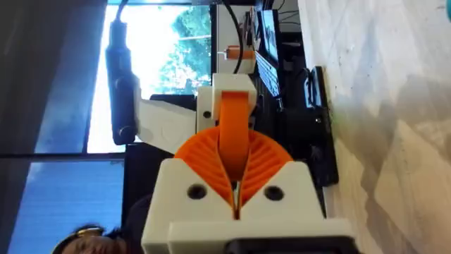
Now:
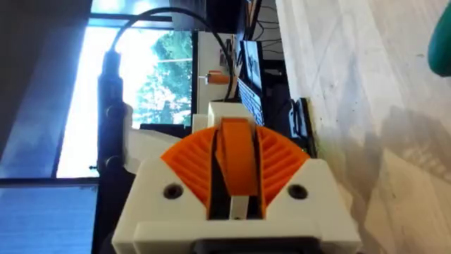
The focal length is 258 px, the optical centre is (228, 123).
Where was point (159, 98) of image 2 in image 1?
[181, 76]
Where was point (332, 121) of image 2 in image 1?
[347, 88]
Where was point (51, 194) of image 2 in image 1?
[84, 168]
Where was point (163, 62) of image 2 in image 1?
[183, 40]
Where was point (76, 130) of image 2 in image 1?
[102, 109]
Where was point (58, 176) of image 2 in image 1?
[88, 151]
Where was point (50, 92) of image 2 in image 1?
[76, 72]
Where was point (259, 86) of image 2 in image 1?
[276, 58]
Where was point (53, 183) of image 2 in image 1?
[85, 157]
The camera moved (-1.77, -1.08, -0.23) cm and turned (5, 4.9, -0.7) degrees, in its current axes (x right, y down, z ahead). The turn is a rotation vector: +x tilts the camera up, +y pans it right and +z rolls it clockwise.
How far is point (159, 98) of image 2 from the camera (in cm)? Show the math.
Match in image 1: (181, 76)
Lens distortion: small
Without the rotation = (181, 76) rotated by (-5, -4.9, 0.7) degrees = (159, 98)
Parallax in x = 159 - 159 = 0 px, too small to triangulate
Depth ≈ 298.5 cm
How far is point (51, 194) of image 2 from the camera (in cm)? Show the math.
Match in image 1: (84, 168)
Lens distortion: small
Without the rotation = (84, 168) rotated by (-5, -4.9, 0.7) degrees = (50, 193)
Parallax in x = 50 - 51 = -1 px, too small to triangulate
Depth ≈ 215.8 cm
